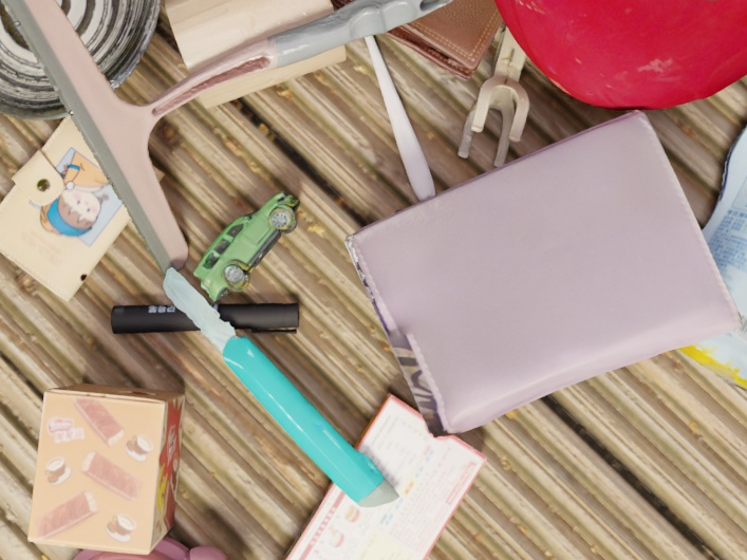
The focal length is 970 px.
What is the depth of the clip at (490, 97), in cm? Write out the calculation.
Opposite edges: (513, 36), (461, 157)
Real size parallel to the image plane ≈ 8.9 cm
Size in the image = sqrt((513 - 461)^2 + (157 - 36)^2) = 132 px
Distance from the camera = focal length * real size / size in the image = 970 * 8.9 / 132 = 65.4 cm
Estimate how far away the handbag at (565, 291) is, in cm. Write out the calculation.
Opposite edges: (390, 346), (693, 216)
Real size parallel to the image plane ≈ 20.9 cm
Size in the image = sqrt((693 - 390)^2 + (346 - 216)^2) = 330 px
Distance from the camera = focal length * real size / size in the image = 970 * 20.9 / 330 = 61.4 cm
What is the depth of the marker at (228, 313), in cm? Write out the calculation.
Opposite edges: (110, 319), (299, 317)
Real size parallel to the image plane ≈ 13.2 cm
Size in the image = sqrt((299 - 110)^2 + (319 - 317)^2) = 189 px
Distance from the camera = focal length * real size / size in the image = 970 * 13.2 / 189 = 67.7 cm
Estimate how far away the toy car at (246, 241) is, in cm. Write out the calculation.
Opposite edges: (294, 196), (208, 298)
Real size parallel to the image plane ≈ 9.2 cm
Size in the image = sqrt((294 - 208)^2 + (298 - 196)^2) = 133 px
Distance from the camera = focal length * real size / size in the image = 970 * 9.2 / 133 = 67.1 cm
